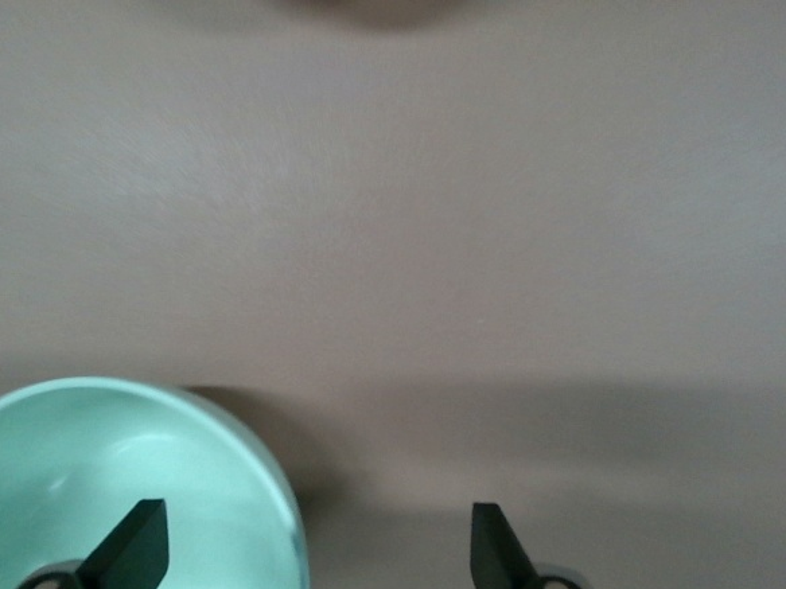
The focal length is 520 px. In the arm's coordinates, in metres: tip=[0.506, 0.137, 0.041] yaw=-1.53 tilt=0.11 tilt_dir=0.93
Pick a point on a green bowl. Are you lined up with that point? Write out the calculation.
Green bowl: pixel (39, 474)
Where the gripper would land: (340, 467)
Offset right in the image ≈ -0.119 m
Offset up in the image ≈ 0.000 m
Image right, in the arm's axes = (cos(yaw), sin(yaw)) = (cos(-1.53), sin(-1.53)) = (0.041, -0.999)
Image up, in the arm's axes = (-sin(yaw), cos(yaw)) = (0.999, 0.041)
Move = offset right × image right + offset up × image up = -0.119 × (0.041, -0.999) + 0.000 × (0.999, 0.041) = (-0.005, 0.119) m
Goal = tip + move = (0.506, 0.137) + (-0.005, 0.119) = (0.501, 0.256) m
Length of the move = √((-0.005)² + 0.119²) = 0.119 m
Lined up (within 0.02 m)? 0.119 ≥ 0.02, so no
